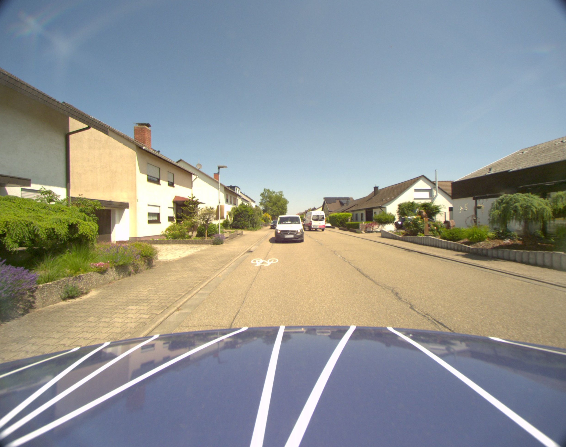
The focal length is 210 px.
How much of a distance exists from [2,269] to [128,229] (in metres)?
9.35

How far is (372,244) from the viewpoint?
13.8 m

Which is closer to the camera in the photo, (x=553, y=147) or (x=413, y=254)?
(x=413, y=254)

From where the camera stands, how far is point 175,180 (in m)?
17.4

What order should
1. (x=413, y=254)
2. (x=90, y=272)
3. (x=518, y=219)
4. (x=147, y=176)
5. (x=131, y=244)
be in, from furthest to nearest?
(x=147, y=176)
(x=131, y=244)
(x=413, y=254)
(x=518, y=219)
(x=90, y=272)

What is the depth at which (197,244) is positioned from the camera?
12.6 m

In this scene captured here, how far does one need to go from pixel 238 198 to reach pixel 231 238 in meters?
28.4

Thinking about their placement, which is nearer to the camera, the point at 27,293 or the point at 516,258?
the point at 27,293

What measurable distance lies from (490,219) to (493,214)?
0.26 m

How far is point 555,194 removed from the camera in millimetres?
8246

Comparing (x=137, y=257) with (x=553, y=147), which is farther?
(x=553, y=147)

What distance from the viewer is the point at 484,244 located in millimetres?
9471

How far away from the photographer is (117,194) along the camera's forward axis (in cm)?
1275

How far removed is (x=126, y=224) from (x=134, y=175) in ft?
10.1

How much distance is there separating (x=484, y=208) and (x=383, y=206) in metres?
12.7

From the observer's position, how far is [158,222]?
15206 millimetres

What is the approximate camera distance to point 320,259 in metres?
8.49

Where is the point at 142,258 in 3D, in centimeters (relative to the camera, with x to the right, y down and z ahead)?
(-402, 102, 601)

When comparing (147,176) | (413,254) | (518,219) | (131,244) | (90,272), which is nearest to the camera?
(90,272)

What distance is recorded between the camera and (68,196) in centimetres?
925

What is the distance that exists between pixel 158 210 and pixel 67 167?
6146mm

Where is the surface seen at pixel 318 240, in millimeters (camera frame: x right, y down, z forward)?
(2680, 1279, 15941)

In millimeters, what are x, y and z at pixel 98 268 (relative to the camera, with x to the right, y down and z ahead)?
(-4346, 1046, 4920)
